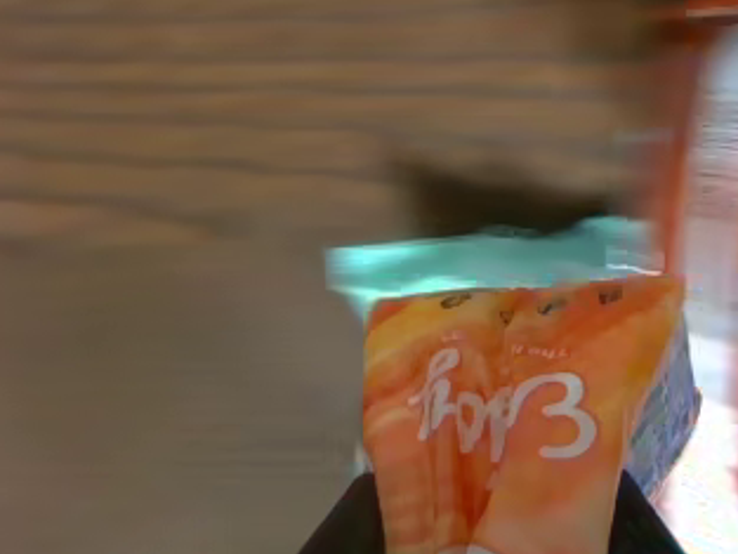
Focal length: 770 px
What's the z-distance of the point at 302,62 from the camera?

Estimated at 245 mm.

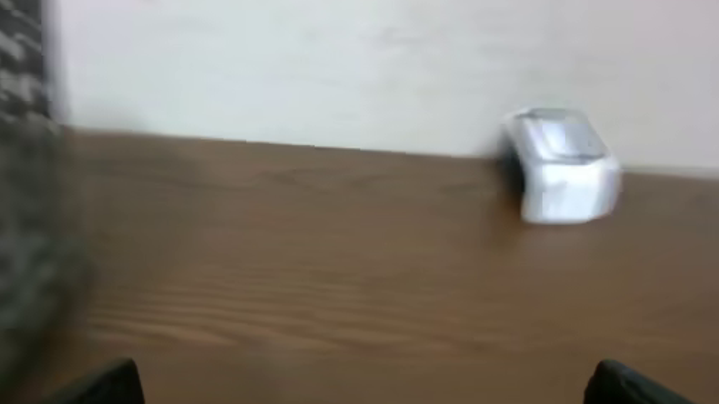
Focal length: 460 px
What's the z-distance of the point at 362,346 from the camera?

Estimated at 325 mm.

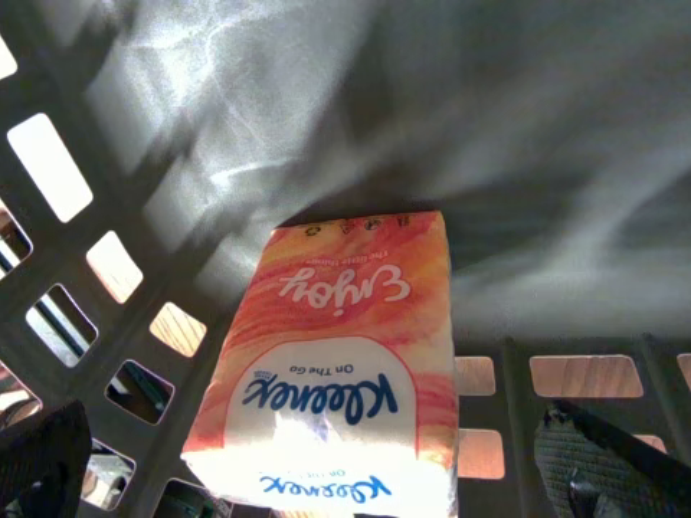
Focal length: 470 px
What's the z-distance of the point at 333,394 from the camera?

Estimated at 90 mm.

